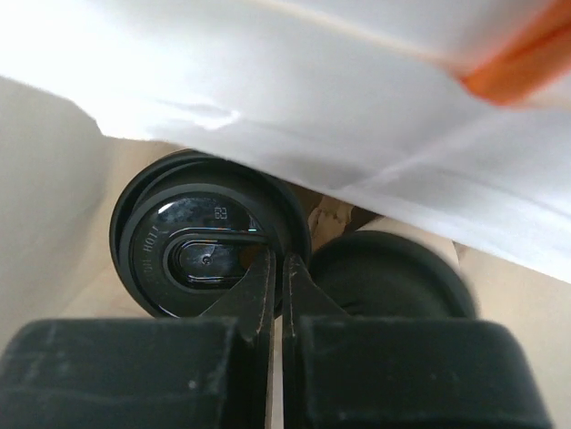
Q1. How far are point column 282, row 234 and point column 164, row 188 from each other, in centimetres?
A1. 4.8 cm

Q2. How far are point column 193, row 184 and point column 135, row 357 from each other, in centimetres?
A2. 10.5 cm

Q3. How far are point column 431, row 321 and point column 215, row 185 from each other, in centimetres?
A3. 10.7 cm

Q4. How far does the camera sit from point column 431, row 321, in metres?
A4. It's about 0.034 m away.

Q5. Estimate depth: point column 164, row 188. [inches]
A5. Roughly 5.3 in.

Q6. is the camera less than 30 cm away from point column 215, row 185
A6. yep

